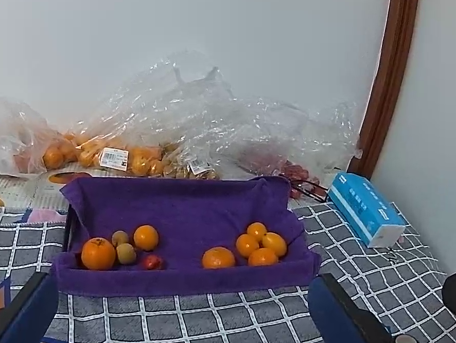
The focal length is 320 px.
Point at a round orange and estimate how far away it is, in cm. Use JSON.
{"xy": [215, 258], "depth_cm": 39.2}
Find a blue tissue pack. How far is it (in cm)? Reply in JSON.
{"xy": [375, 221], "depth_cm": 46.6}
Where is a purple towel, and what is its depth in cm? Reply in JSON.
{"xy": [195, 216], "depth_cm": 50.9}
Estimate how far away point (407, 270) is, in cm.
43.4
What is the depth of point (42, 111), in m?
0.611
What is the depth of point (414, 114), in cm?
60.7
